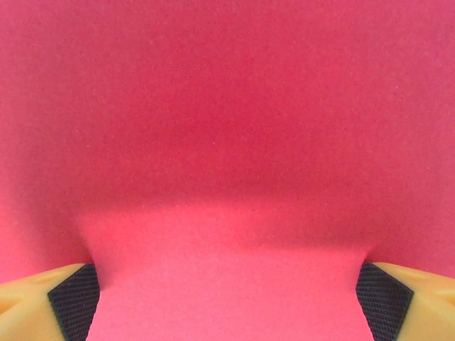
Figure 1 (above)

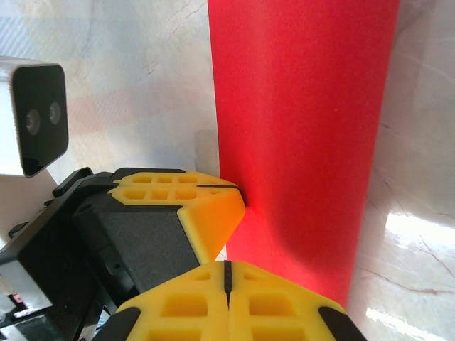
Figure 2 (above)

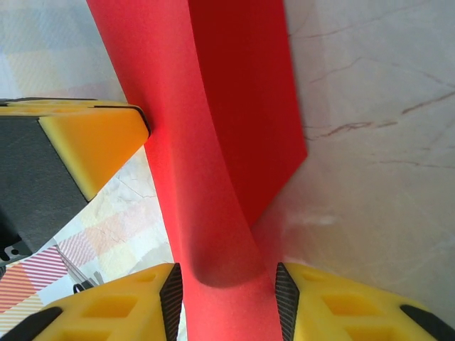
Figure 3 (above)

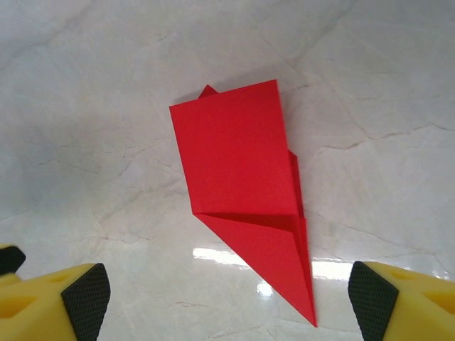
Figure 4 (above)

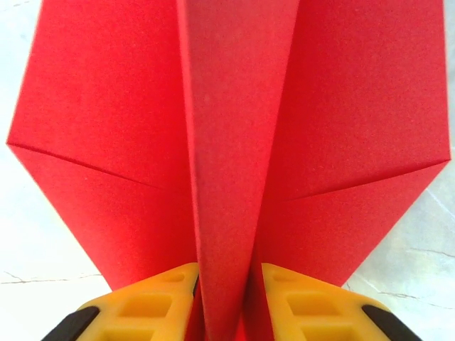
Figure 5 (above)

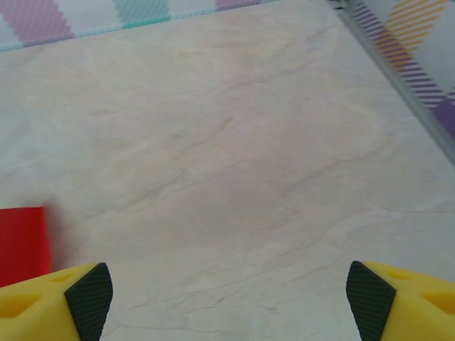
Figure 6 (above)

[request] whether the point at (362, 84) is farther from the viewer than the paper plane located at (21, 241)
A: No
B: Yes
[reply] B
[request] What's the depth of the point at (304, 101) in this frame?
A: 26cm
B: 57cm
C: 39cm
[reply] C
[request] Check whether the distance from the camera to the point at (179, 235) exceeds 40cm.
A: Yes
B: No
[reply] B
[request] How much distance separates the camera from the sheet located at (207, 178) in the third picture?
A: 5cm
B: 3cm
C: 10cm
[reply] C
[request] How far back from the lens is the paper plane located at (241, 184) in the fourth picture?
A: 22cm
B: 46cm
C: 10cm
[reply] A
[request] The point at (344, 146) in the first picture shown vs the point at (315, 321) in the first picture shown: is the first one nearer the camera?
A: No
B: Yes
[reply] B
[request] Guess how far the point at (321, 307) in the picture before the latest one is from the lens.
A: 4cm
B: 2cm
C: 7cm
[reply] C
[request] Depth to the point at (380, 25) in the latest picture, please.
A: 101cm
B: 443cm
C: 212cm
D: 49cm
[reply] D
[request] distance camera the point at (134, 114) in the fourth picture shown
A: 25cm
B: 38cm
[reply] A
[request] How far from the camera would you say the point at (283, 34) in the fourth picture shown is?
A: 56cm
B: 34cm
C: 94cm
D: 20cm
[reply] D
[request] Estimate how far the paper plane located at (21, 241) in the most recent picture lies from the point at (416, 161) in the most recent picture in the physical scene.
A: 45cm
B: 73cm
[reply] A
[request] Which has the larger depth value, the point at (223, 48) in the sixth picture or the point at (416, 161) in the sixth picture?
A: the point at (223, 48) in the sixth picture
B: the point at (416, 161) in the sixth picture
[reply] A
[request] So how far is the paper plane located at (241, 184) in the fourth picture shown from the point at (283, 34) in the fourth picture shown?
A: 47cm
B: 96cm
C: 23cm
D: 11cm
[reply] D
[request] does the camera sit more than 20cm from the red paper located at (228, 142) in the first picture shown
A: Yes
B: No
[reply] B
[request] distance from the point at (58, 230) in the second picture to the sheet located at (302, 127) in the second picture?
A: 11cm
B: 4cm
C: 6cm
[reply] A
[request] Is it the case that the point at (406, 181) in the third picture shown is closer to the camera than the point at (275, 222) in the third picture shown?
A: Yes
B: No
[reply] A
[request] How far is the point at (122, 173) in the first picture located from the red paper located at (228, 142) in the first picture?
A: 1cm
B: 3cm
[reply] B
